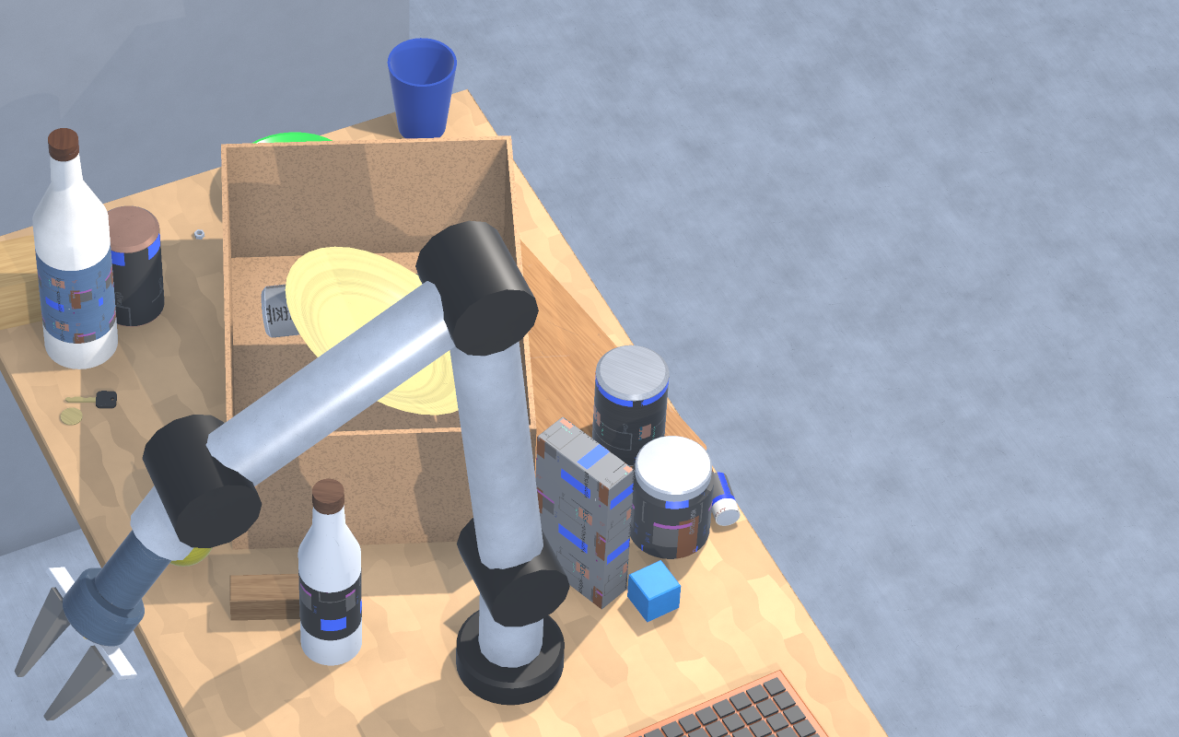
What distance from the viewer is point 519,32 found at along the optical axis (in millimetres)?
5599

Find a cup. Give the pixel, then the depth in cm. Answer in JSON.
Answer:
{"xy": [422, 86], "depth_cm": 431.1}

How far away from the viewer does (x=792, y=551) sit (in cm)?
500.2

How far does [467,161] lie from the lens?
4.182 metres

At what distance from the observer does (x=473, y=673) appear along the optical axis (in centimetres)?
387.5

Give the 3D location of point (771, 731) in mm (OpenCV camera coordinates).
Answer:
(175, 350, 3862)

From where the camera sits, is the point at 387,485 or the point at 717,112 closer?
the point at 387,485

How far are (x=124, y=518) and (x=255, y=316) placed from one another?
297 mm

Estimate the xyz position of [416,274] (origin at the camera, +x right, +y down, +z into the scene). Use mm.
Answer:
(-176, -96, 4101)

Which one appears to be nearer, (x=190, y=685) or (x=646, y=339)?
(x=190, y=685)

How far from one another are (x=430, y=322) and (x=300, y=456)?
18.87 inches

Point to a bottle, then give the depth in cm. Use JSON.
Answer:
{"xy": [74, 263], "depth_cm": 403.8}

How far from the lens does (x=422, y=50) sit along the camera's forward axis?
4.368 m

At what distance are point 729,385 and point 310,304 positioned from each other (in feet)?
4.171

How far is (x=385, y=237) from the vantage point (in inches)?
167.66

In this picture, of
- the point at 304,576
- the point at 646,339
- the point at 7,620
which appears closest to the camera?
the point at 304,576

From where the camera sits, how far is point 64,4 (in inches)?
170.78

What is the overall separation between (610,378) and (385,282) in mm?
254

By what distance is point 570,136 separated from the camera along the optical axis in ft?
17.938
